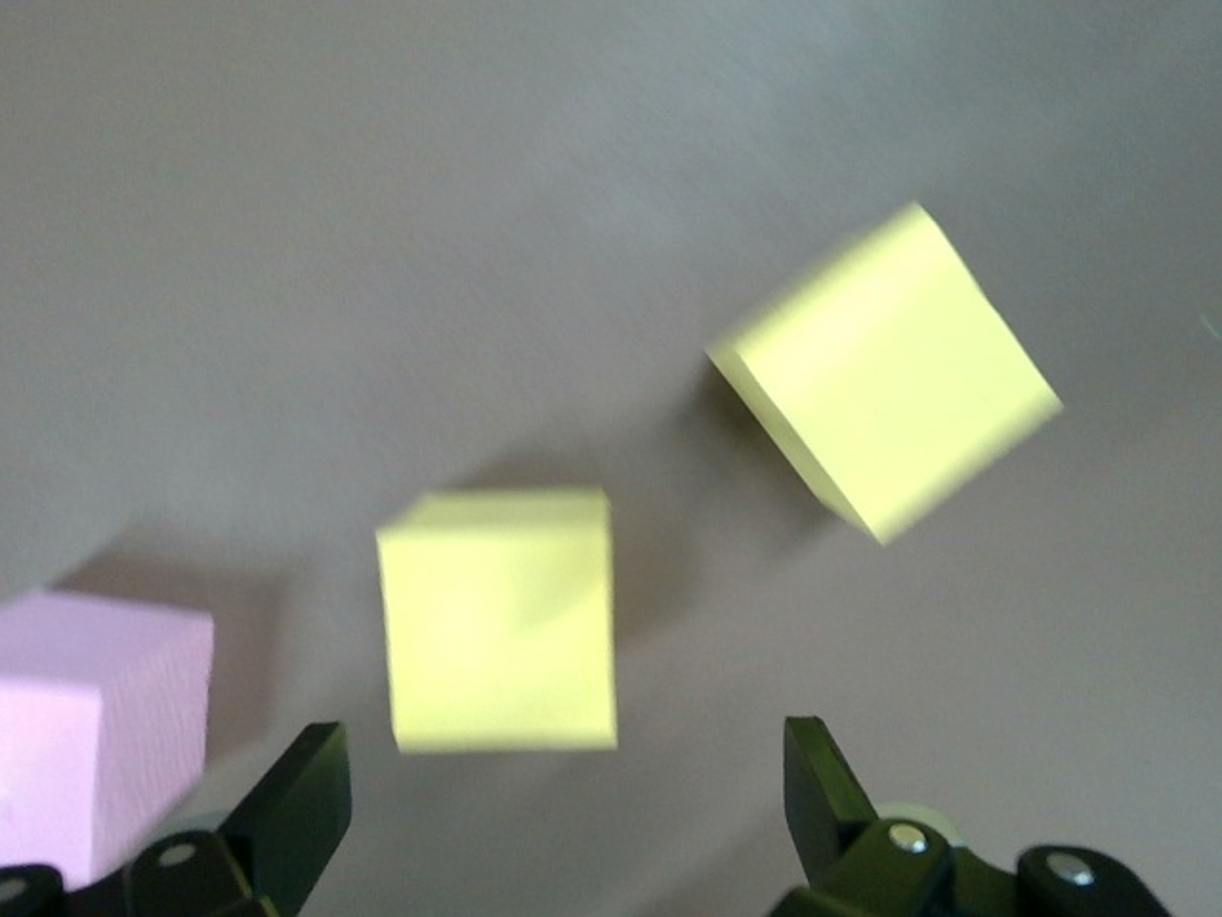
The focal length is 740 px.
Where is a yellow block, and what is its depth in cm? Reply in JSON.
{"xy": [493, 574], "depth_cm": 19.5}
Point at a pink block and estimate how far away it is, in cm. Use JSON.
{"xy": [104, 679], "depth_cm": 20.7}
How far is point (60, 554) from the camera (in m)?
0.257
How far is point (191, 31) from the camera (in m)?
0.232
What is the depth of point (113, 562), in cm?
25.8
